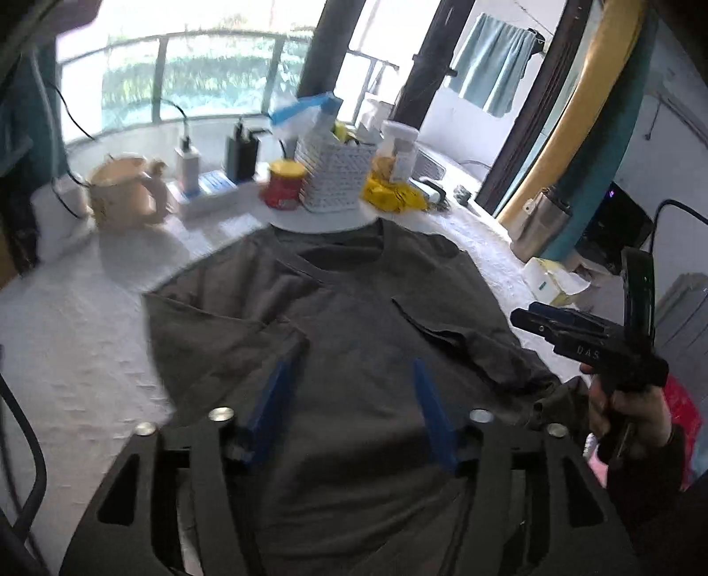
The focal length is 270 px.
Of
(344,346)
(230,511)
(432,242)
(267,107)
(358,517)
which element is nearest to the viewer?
(230,511)

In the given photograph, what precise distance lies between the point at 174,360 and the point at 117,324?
0.298 feet

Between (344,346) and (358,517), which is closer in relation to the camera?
(358,517)

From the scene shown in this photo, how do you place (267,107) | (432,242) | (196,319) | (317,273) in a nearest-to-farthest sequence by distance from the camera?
(196,319) → (317,273) → (432,242) → (267,107)

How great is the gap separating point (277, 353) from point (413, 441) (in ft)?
0.450

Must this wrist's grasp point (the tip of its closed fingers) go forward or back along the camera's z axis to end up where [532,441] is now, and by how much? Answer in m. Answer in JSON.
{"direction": "back", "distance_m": 0.071}

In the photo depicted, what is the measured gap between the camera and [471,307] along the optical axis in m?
0.326

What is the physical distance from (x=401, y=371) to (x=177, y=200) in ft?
1.143

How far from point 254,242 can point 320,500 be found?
0.272 metres

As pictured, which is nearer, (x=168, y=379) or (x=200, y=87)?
(x=168, y=379)

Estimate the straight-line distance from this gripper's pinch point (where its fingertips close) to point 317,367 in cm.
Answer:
10.7

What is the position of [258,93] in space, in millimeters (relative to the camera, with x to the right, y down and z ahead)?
(-644, -1376, 1433)

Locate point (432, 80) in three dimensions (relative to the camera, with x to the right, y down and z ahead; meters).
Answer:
(0.173, -0.451, 0.431)

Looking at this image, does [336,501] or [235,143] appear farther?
[235,143]

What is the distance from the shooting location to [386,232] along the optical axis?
387 millimetres

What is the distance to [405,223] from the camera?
44.9cm

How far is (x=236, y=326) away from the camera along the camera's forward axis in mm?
222

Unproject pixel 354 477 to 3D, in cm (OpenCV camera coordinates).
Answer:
(0.3, 13.8, 16.9)

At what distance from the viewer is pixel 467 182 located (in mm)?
1824

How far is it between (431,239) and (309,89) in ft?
1.163

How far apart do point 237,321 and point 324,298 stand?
96 millimetres

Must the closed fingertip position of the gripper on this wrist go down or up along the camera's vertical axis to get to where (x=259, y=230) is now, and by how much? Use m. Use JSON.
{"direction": "up", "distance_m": 0.110}

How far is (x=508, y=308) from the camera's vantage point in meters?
0.373

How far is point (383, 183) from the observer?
0.450 m

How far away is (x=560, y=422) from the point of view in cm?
20.8

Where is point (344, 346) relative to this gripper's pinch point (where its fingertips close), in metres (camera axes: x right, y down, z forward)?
(-0.006, 0.016, 0.121)

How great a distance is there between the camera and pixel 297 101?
0.294m
